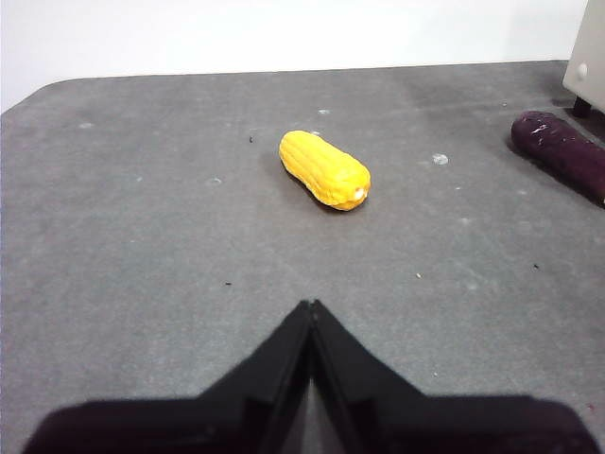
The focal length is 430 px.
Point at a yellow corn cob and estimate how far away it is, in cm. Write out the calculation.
Pixel: (323, 169)
Endpoints: (309, 191), (336, 147)
Apparent span = √((336 − 309)² + (191 − 147)²) = 52 px
Actual span ≈ 4.6 cm
Distance from the camera = focal length × actual span / apparent span = 430 × 4.6 / 52 = 38.0 cm
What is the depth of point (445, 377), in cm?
23.7
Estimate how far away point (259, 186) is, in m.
0.409
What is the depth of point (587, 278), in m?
0.299
